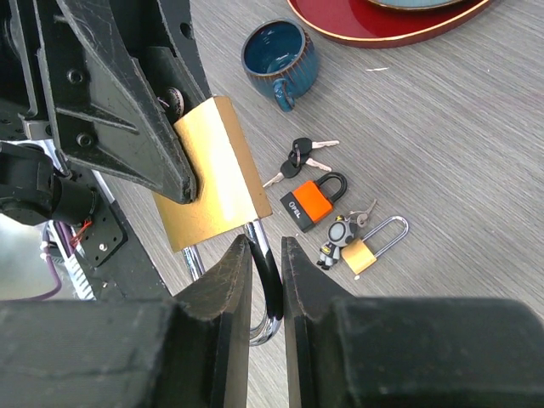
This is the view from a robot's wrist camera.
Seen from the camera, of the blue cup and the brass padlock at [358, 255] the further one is the blue cup.
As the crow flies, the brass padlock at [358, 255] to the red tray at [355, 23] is 28.1 cm.
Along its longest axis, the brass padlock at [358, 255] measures 7.3 cm.
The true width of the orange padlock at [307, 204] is 4.2 cm.
